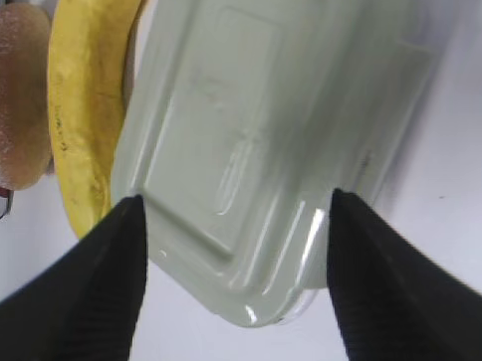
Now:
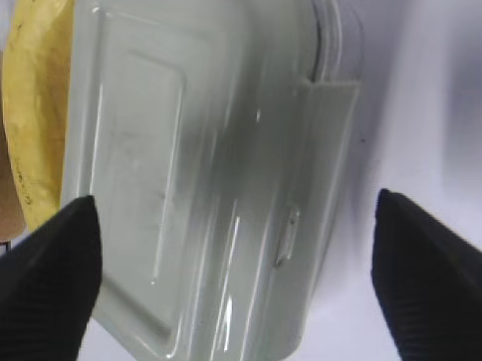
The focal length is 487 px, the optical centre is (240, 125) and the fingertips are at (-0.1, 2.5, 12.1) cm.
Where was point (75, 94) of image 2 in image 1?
[158, 43]
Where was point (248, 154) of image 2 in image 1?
[338, 103]
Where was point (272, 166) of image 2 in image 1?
[358, 115]
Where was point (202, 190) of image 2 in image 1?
[286, 132]
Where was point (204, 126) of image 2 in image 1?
[298, 77]
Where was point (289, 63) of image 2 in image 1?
[393, 27]
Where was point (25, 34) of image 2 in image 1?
out of view
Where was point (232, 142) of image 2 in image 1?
[325, 92]
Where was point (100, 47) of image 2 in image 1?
[195, 0]
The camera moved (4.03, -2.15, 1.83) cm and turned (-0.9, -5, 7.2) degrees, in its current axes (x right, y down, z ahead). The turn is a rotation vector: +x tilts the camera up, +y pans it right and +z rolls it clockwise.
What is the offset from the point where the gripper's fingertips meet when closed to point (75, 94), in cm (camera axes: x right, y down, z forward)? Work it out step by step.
In image 1: (158, 43)
Lens distortion: small
With the camera's turn undone = (158, 43) rotated by (0.9, 5, -7.2) degrees = (191, 44)
Parallax in x = 191 - 75 = 116 px
Pixels from centre = 191 - 240 = -49 px
Depth = (focal length * move right - pixels from centre * move ahead) / parallax = (487 * 4.03 - (-49) * 1.83) / 116 = (1962.61 - (-89.67)) / 116 = 2052.28 / 116 = 17.7 cm
Right of the camera = (x - centre x) * depth / focal length = (75 - 240) * 17.7 / 487 = -6.0 cm
Down from the camera = (y - centre y) * depth / focal length = (94 - 125) * 17.7 / 487 = -1.1 cm
Offset = (right, down, depth) - fingertips = (-6.0, -1.1, 17.7) - (-0.1, 2.5, 12.1) = (-5.9, -3.6, 5.6) cm
Would closing now pinch that exact spot? no
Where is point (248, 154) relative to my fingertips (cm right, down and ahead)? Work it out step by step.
In image 1: (338, 103)
Lens distortion: small
With the camera's turn undone = (338, 103) rotated by (0.9, 5, -7.2) degrees = (379, 80)
Parallax in x = 379 - 248 = 131 px
Pixels from centre = 379 - 240 = 139 px
Depth = (focal length * move right - pixels from centre * move ahead) / parallax = (487 * 4.03 - 139 * 1.83) / 131 = (1962.61 - 254.37) / 131 = 1708.24 / 131 = 13.0 cm
Right of the camera = (x - centre x) * depth / focal length = (248 - 240) * 13.0 / 487 = 0.2 cm
Down from the camera = (y - centre y) * depth / focal length = (154 - 125) * 13.0 / 487 = 0.8 cm
Offset = (right, down, depth) - fingertips = (0.2, 0.8, 13.0) - (-0.1, 2.5, 12.1) = (0.3, -1.7, 0.9) cm
Would closing now pinch that exact spot? no
